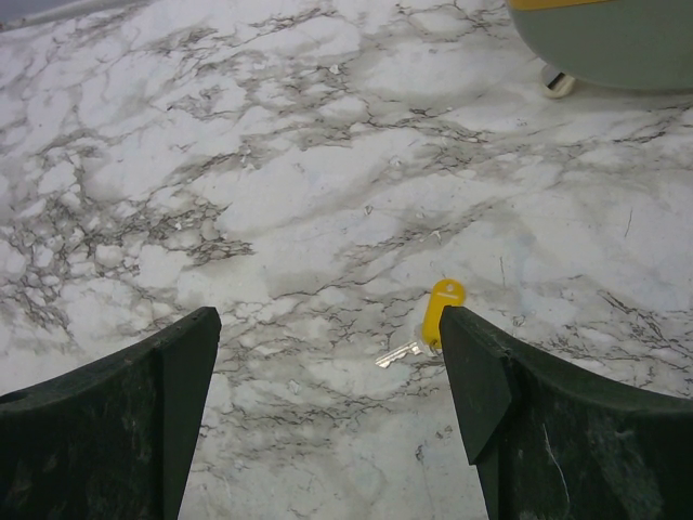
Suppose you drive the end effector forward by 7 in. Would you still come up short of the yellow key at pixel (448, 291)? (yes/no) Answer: no
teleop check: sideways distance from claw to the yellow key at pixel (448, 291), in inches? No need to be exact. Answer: Roughly 3 in right.
